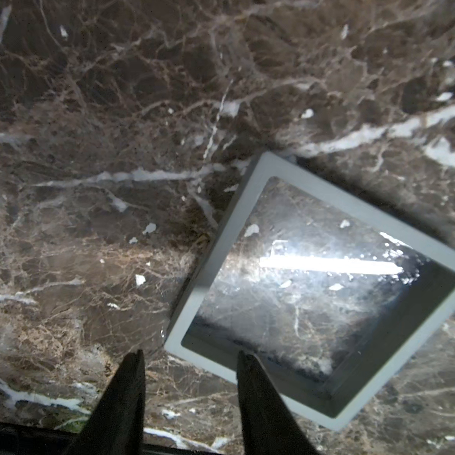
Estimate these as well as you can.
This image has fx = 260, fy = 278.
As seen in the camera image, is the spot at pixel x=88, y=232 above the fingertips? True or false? True.
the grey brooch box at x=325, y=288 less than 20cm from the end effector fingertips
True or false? True.
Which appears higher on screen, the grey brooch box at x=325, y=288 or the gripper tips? The grey brooch box at x=325, y=288.
